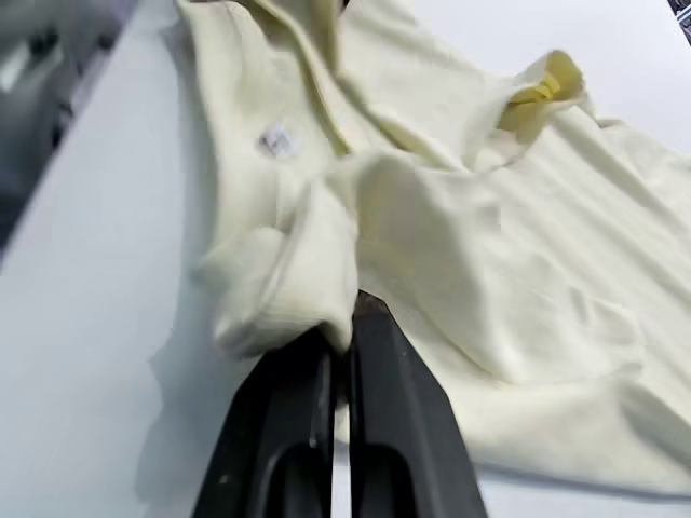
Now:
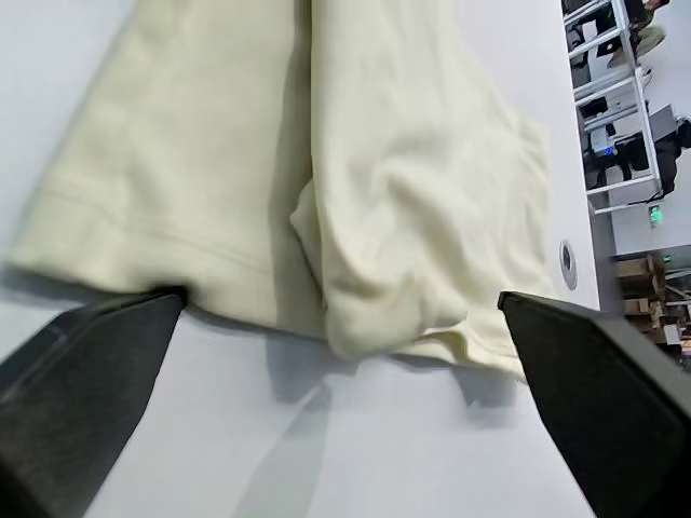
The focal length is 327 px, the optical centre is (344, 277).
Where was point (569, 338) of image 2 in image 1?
on the gripper
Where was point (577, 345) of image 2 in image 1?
on the gripper
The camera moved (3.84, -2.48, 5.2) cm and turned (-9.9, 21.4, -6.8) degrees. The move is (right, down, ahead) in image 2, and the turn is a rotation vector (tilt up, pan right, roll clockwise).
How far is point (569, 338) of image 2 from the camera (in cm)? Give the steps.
Same point in image 1: it moves with the camera, so can't triangulate
Estimated depth ~ 6.9 cm
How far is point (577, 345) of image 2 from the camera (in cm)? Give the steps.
Same point in image 1: it moves with the camera, so can't triangulate
Estimated depth ~ 6.7 cm
